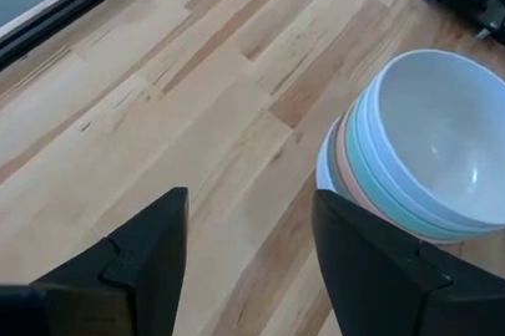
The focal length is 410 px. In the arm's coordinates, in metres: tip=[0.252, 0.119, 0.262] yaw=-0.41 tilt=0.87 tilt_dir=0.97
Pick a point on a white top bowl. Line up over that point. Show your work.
White top bowl: pixel (456, 142)
Where the gripper would land: (163, 313)
Gap right in the picture ≈ 0.235 m
Gap up in the picture ≈ 0.131 m
Picture right, in the arm's axes = (cos(yaw), sin(yaw)) = (cos(-0.41), sin(-0.41)) = (0.917, -0.399)
Picture up, in the arm's axes = (-sin(yaw), cos(yaw)) = (0.399, 0.917)
Move = gap right × picture right + gap up × picture up = 0.235 × (0.917, -0.399) + 0.131 × (0.399, 0.917) = (0.268, 0.026) m
Target = tip + move = (0.252, 0.119) + (0.268, 0.026) = (0.520, 0.145) m
Distance to move = √(0.268² + 0.026²) = 0.269 m
Already lined up (within 0.02 m)? 0.269 ≥ 0.02, so no
